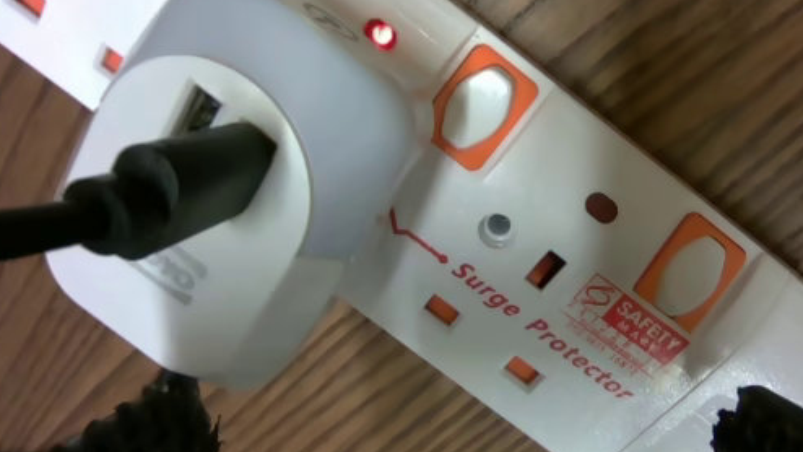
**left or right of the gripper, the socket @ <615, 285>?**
Right

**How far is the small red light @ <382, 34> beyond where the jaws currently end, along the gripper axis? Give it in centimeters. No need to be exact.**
Roughly 3cm

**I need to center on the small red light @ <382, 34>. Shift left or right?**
Left

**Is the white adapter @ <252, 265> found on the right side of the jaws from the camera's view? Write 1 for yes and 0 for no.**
0

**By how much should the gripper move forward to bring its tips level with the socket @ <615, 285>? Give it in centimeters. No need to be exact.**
Roughly 2cm

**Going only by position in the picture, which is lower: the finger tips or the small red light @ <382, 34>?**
The finger tips

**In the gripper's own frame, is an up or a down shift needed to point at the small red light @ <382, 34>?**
Up

